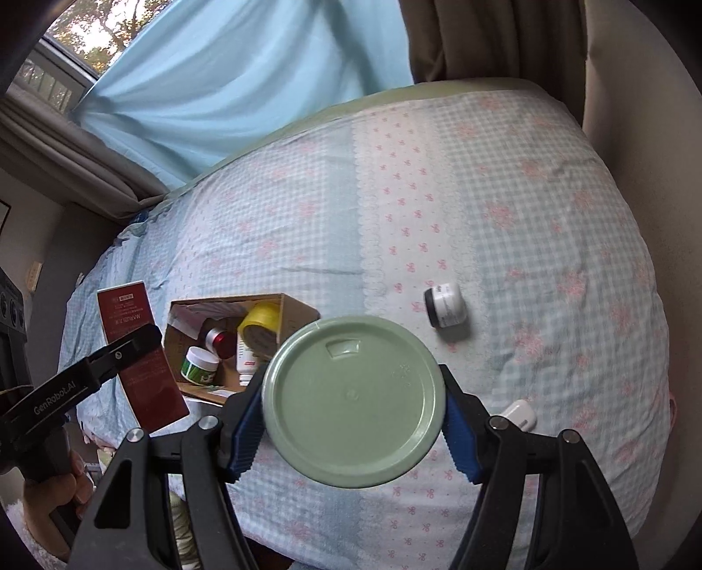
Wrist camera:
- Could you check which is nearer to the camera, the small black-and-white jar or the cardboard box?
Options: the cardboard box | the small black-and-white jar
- the small black-and-white jar
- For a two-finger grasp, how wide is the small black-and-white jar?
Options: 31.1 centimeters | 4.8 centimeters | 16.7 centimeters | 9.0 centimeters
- 4.8 centimeters
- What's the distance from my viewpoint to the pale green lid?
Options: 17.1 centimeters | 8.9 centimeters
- 8.9 centimeters
